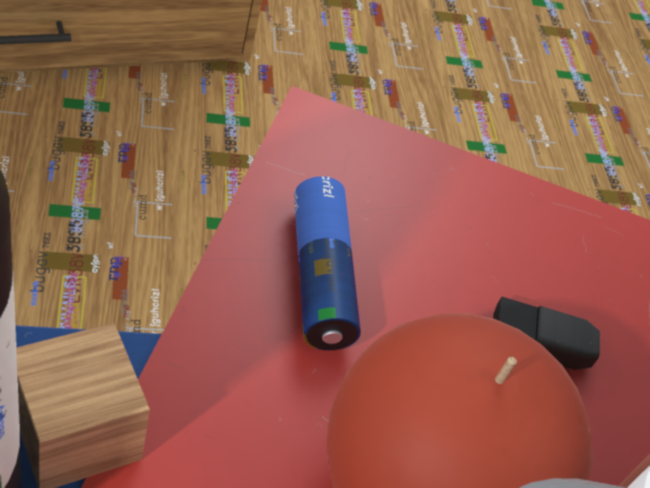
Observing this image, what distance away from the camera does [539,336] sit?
370mm

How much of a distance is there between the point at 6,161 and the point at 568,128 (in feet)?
2.773

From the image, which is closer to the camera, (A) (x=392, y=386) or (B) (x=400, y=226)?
(A) (x=392, y=386)

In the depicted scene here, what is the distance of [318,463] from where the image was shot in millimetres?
329

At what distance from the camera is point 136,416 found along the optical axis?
29.1cm

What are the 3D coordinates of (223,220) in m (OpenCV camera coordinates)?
(-0.041, -0.010, 0.389)

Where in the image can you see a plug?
[553, 332]

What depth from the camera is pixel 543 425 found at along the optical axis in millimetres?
270

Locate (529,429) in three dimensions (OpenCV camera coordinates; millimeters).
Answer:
(57, 51, 268)

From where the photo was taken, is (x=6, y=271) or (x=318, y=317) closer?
(x=6, y=271)

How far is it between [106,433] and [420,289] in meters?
0.148

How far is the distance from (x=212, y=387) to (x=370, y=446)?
0.084 metres

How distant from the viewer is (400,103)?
147.2 cm

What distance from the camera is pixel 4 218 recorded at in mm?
194

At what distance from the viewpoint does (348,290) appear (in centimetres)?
35.4

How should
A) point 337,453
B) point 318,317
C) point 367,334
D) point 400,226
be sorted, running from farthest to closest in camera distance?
point 400,226 > point 367,334 > point 318,317 > point 337,453

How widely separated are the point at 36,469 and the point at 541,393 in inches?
6.07

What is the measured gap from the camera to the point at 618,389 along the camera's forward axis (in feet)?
1.239
